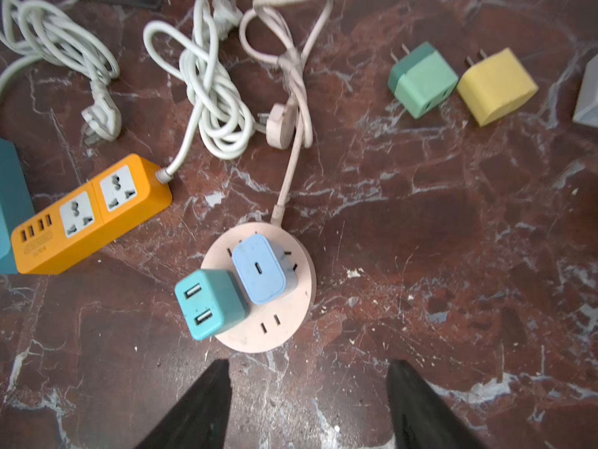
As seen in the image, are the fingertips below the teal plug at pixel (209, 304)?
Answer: Yes
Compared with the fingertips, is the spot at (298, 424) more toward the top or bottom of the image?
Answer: Bottom
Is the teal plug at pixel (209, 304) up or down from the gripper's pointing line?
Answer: Down
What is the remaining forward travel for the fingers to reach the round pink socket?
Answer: ~8.4 centimeters
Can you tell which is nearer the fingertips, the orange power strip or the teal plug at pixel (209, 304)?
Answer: The teal plug
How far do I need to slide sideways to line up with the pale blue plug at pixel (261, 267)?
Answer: 3.3 centimeters to the left
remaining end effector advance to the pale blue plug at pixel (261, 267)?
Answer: ~8.0 centimeters
